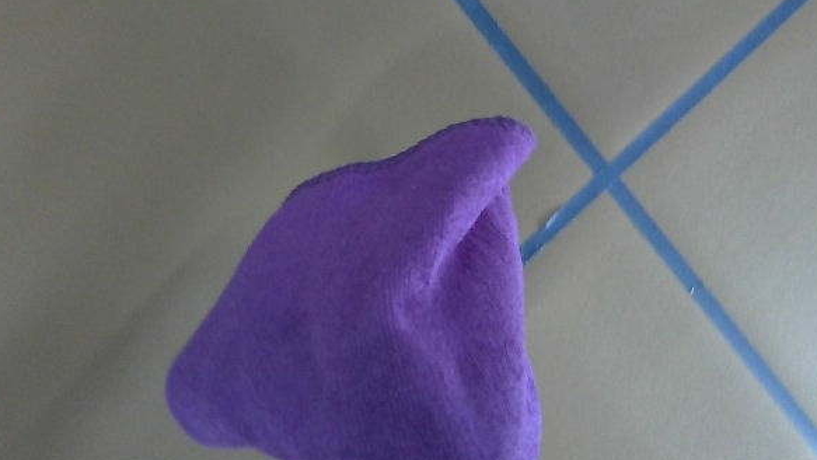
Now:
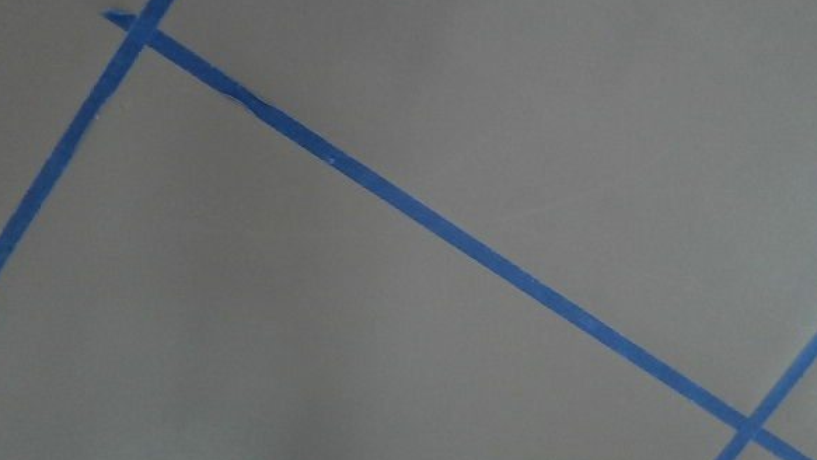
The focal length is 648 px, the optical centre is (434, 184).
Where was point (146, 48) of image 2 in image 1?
out of view
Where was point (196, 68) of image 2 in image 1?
out of view
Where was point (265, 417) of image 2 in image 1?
[75, 0]
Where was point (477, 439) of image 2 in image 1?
[318, 103]
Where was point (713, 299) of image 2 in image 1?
[600, 18]
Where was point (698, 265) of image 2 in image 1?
out of view
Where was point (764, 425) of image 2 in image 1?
[622, 176]
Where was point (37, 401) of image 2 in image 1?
out of view
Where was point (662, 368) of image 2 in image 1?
[533, 79]
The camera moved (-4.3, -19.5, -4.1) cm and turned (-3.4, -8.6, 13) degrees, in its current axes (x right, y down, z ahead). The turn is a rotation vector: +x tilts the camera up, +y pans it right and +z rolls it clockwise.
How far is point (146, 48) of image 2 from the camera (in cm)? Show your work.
Match in image 1: out of view, so can't triangulate
Depth by eye ≈ 31.9 cm
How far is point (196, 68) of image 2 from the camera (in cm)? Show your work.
Match in image 1: out of view, so can't triangulate
Depth by eye ≈ 32.2 cm
